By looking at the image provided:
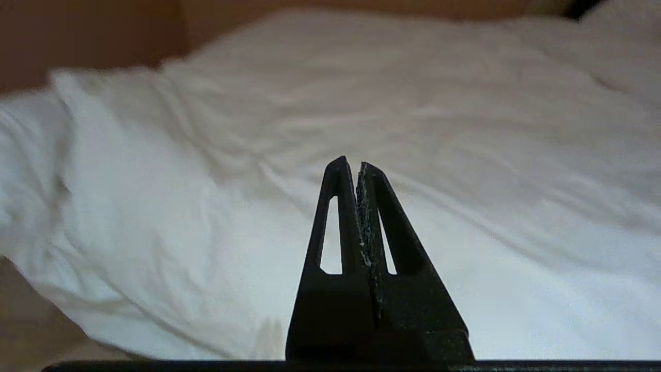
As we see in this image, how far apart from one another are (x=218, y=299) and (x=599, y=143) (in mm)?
712

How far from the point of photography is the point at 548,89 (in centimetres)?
85.0

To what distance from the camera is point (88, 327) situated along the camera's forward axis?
1.490ft

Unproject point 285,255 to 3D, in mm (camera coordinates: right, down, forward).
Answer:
(-58, 85, 419)

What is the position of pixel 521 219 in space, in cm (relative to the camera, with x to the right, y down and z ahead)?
(25.9, 4.3, 45.2)

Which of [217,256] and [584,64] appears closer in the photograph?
[217,256]

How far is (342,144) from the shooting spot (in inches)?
22.87

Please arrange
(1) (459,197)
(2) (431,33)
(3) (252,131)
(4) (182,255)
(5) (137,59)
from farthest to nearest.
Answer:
1. (5) (137,59)
2. (2) (431,33)
3. (3) (252,131)
4. (1) (459,197)
5. (4) (182,255)

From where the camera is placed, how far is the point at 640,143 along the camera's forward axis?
0.628 metres

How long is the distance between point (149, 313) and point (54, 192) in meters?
0.211

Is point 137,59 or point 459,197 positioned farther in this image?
point 137,59

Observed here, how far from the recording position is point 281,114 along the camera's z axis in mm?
665

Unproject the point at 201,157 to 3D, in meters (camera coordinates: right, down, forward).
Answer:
(-0.187, -0.043, 0.476)

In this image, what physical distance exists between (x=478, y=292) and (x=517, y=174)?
0.708 feet

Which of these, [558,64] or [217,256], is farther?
[558,64]

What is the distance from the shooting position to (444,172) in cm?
51.9

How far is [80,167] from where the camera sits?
0.439m

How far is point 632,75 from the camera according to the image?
87.3cm

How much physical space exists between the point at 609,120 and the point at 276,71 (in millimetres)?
774

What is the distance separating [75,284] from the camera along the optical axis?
1.430ft

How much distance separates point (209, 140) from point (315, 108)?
0.235m

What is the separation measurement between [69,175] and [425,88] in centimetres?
73.2

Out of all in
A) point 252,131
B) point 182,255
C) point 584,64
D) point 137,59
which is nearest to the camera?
point 182,255
